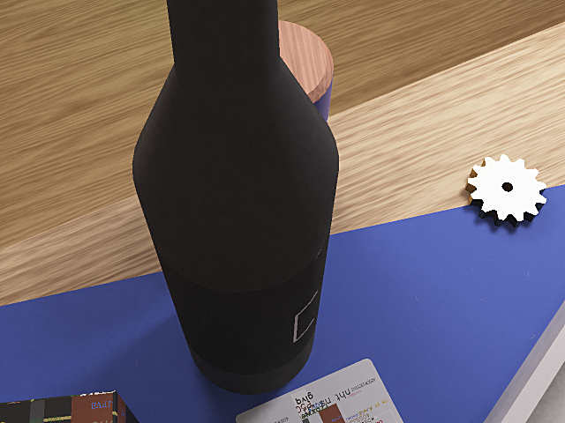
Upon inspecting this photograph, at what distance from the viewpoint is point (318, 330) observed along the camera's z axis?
1.376 ft

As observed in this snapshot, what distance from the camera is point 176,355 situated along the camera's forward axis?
411 millimetres

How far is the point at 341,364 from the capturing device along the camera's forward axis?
409mm

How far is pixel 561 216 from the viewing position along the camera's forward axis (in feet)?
1.51

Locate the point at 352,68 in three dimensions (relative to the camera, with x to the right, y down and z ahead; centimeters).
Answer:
(14.3, -29.2, 141.8)

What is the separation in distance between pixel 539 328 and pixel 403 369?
3.50 inches

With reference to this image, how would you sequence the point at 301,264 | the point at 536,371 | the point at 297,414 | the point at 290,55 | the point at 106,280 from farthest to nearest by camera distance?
the point at 106,280 > the point at 297,414 > the point at 290,55 > the point at 536,371 > the point at 301,264

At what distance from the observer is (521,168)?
1.531ft

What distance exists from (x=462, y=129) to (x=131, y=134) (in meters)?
0.94

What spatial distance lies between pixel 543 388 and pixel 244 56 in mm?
229

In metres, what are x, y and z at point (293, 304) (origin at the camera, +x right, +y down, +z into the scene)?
(0.005, 0.040, 0.299)

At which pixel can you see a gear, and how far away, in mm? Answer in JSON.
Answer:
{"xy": [500, 200], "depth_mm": 454}

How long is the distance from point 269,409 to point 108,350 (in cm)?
10.2

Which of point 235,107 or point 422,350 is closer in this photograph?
point 235,107

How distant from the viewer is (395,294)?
431 millimetres

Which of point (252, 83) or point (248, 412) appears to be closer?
point (252, 83)

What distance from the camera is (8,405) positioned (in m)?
0.23

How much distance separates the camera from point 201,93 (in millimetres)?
201
